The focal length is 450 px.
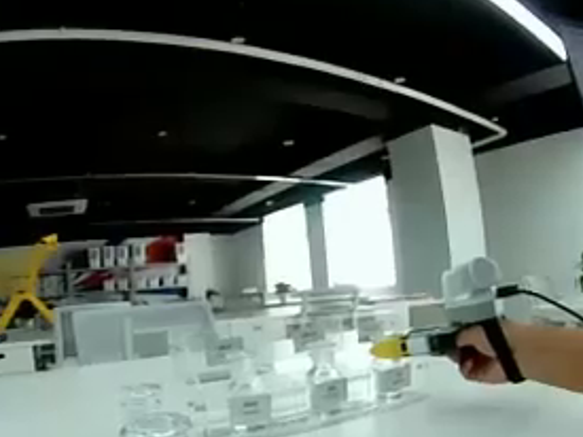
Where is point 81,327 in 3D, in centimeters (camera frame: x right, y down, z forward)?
(-58.6, 29.1, 113.2)

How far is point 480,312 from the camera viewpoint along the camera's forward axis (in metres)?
0.500

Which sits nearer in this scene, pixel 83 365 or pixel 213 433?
pixel 213 433

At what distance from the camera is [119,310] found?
48.57 inches

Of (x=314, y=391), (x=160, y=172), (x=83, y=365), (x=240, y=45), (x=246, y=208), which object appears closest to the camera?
(x=314, y=391)

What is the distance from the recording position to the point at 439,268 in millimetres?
4539

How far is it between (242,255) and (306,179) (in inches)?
54.65

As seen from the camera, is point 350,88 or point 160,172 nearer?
point 350,88

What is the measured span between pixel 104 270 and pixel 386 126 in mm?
4082

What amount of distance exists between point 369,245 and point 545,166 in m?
2.600

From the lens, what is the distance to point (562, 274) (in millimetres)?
4586

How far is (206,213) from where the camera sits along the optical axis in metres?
6.314

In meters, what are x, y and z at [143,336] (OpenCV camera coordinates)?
(-0.437, 0.341, 1.242)

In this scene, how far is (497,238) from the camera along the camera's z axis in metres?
5.420

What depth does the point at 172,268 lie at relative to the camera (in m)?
5.835

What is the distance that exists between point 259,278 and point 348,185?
1827 millimetres

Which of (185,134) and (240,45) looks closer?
(240,45)

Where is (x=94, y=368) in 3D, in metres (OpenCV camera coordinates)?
(-0.512, 0.378, 1.040)

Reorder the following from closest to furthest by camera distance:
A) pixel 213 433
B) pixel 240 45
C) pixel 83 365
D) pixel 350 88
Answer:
pixel 213 433
pixel 83 365
pixel 240 45
pixel 350 88

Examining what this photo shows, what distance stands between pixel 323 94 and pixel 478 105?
1.752 m

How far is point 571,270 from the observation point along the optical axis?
14.717 ft

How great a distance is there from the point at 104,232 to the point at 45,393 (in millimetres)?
5621

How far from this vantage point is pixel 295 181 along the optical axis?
238.08 inches
